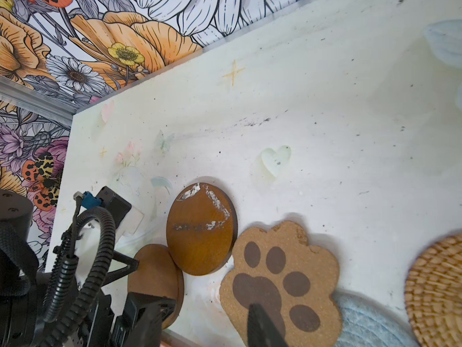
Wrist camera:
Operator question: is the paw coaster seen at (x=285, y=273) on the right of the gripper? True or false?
true
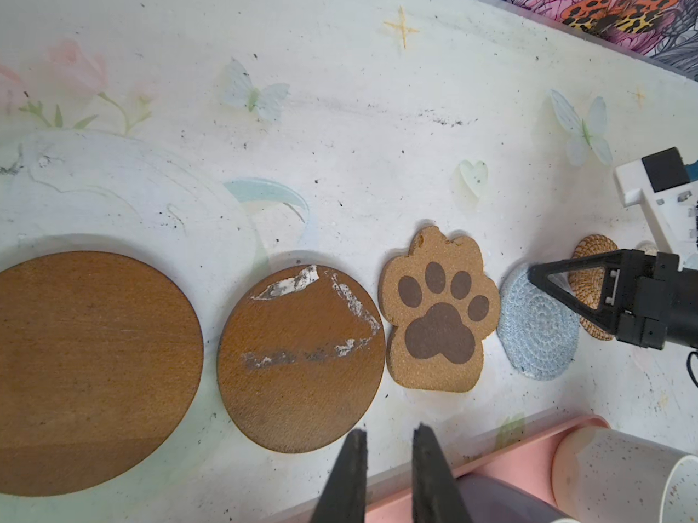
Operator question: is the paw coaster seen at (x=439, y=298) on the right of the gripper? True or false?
true
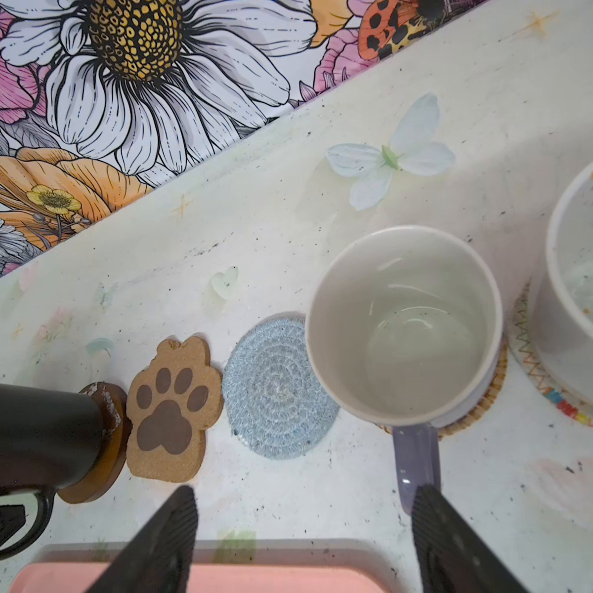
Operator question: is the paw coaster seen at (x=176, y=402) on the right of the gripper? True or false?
false
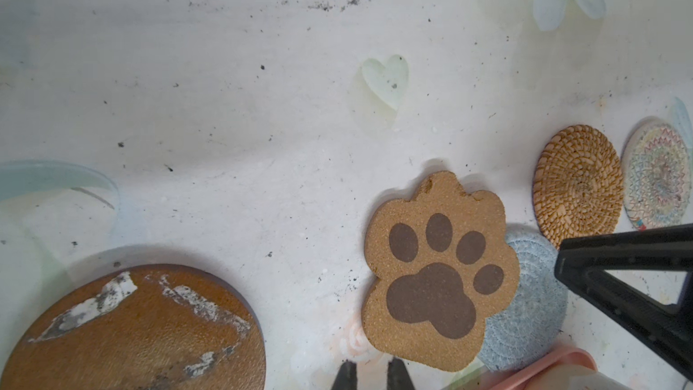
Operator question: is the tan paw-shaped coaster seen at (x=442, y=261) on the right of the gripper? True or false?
true
